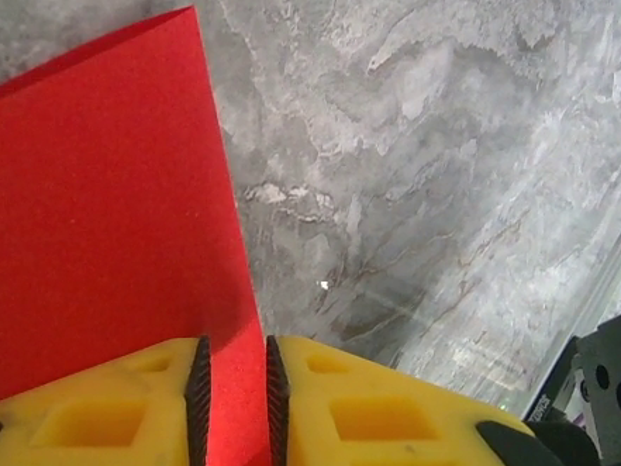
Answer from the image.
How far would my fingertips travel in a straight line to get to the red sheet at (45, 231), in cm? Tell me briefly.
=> Approximately 4.5 centimeters.
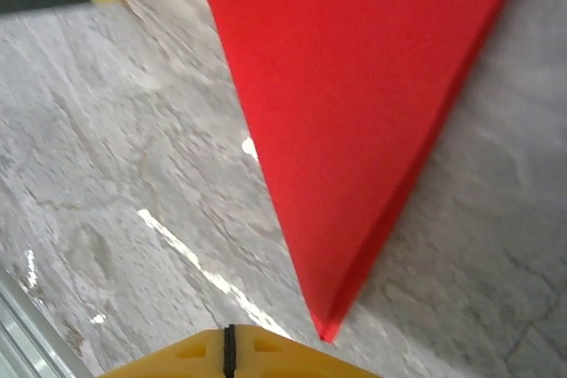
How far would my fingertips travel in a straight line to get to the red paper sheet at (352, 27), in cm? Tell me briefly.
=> Approximately 7.3 centimeters.
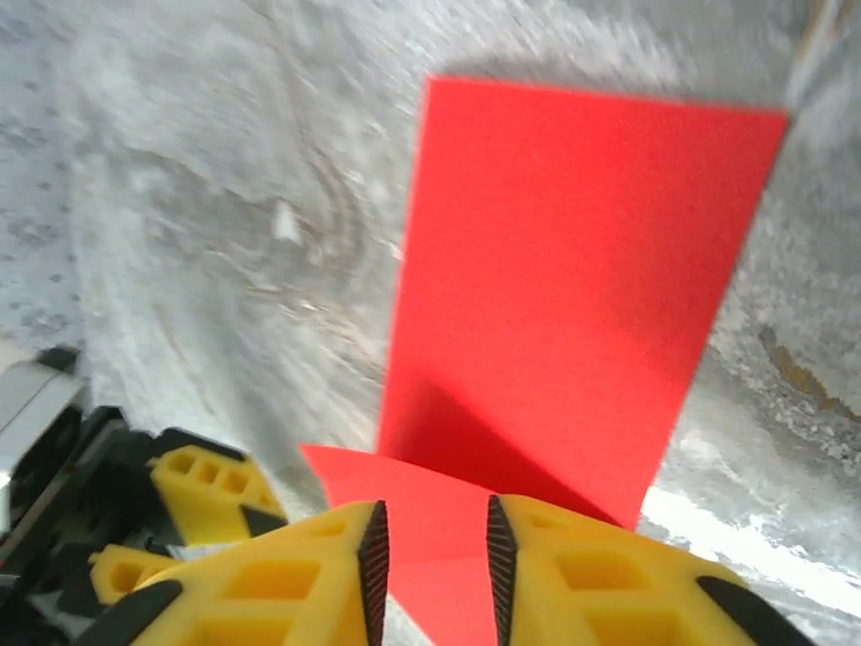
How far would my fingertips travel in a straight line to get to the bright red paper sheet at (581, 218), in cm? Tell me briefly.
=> Approximately 7.6 centimeters.
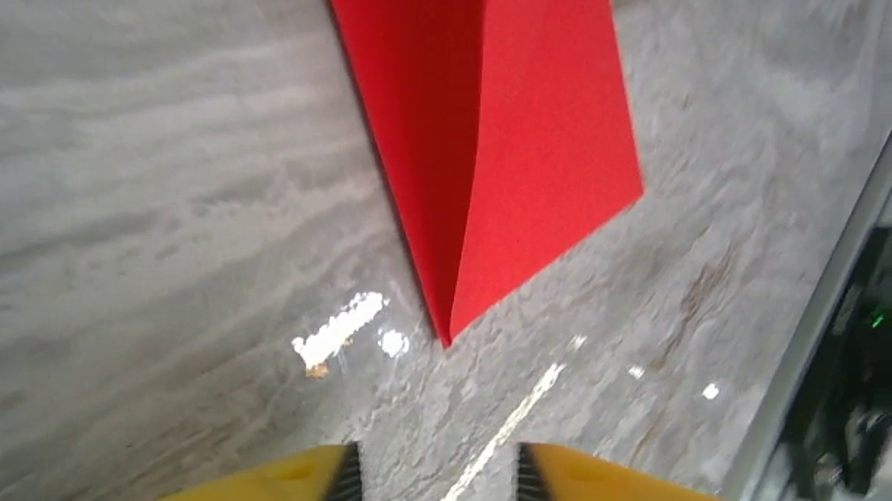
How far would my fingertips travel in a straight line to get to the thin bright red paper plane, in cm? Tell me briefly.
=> Approximately 9.4 centimeters.
